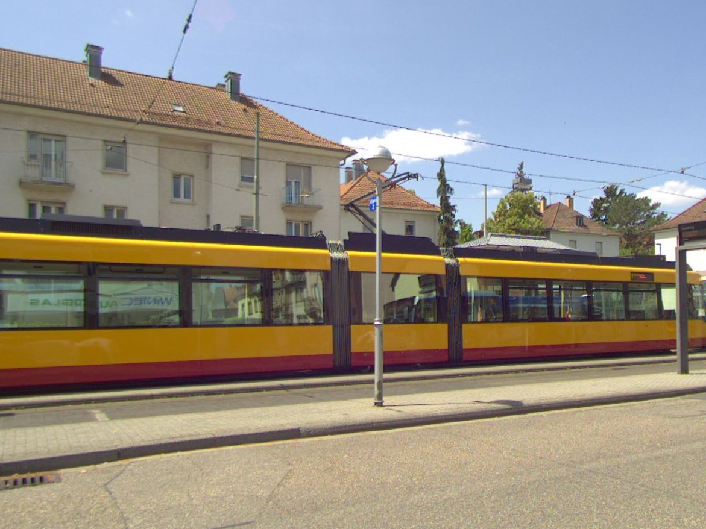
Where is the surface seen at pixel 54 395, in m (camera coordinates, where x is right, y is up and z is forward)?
(-4.96, -2.10, 9.96)

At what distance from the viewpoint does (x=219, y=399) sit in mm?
9756

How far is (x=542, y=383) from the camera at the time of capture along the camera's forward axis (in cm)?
1037

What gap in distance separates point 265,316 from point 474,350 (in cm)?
614

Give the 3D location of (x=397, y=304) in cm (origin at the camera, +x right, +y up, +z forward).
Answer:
(137, -118, 1798)

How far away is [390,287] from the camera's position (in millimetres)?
17983

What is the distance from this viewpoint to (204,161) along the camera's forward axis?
30773mm

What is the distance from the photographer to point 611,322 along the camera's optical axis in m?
19.0

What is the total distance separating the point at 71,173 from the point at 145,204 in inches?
131

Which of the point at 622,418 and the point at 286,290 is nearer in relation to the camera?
the point at 622,418

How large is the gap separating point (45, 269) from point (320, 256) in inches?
225

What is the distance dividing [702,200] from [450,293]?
56679mm

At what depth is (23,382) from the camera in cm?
1280

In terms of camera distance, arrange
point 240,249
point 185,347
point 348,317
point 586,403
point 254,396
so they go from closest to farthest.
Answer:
point 586,403, point 254,396, point 185,347, point 240,249, point 348,317

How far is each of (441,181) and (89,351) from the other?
4225cm

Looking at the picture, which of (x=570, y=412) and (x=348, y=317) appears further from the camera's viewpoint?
(x=348, y=317)

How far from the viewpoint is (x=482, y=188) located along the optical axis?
46.5 metres

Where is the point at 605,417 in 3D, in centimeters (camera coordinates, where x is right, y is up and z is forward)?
(342, -199, 784)

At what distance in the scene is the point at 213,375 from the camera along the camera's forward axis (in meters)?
14.1

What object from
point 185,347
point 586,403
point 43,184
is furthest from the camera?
point 43,184

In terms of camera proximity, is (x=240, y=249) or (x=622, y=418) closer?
(x=622, y=418)

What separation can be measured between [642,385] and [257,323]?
7848 millimetres

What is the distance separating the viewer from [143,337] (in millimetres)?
12012
